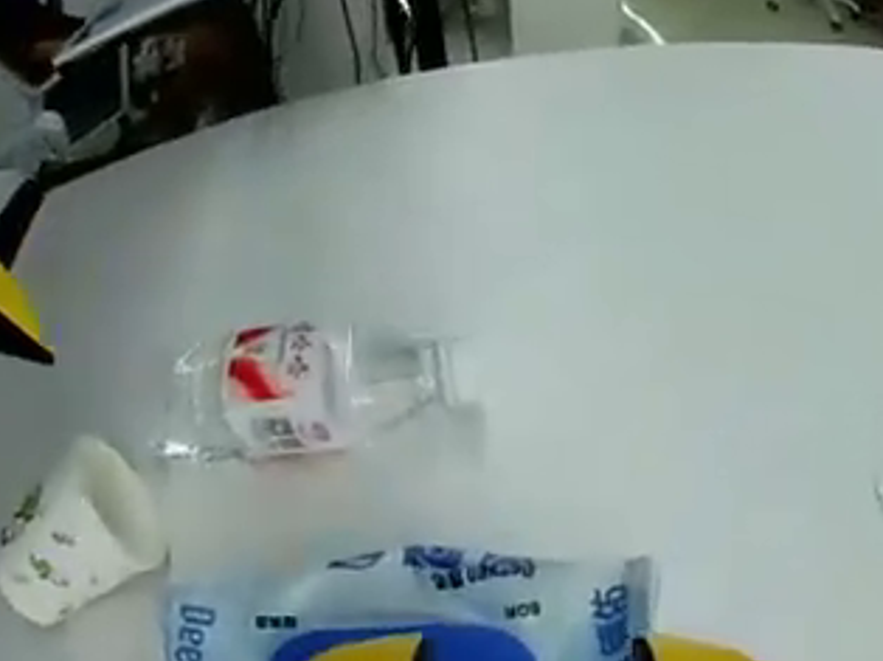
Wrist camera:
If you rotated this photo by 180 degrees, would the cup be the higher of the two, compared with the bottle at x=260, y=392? yes
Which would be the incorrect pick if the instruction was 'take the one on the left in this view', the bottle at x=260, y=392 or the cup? the bottle
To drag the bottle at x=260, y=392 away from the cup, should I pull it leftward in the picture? no
